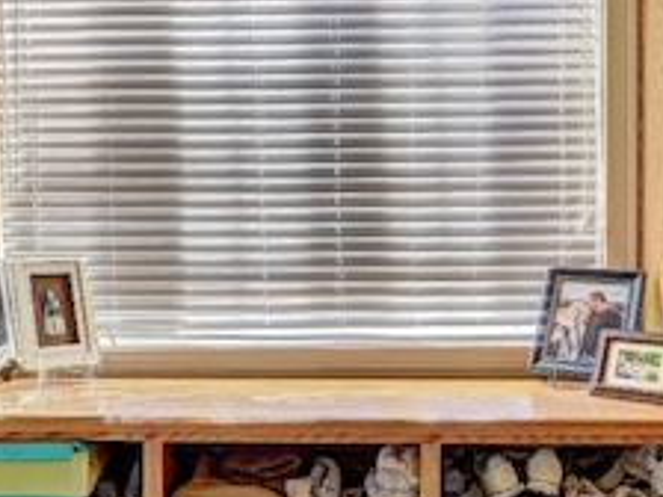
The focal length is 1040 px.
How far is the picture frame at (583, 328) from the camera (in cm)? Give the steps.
Opposite edges: (536, 323), (640, 323)
Actual span: about 26.2 cm
Apparent span = 640 - 536 = 104 px
Distance = focal length * actual span / apparent span = 1040 * 26.2 / 104 = 262.0 cm
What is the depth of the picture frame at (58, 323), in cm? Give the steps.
Opposite edges: (52, 256), (52, 373)
Actual span: about 29.8 cm
Apparent span = 373 - 256 = 117 px
Distance = focal length * actual span / apparent span = 1040 * 29.8 / 117 = 264.9 cm
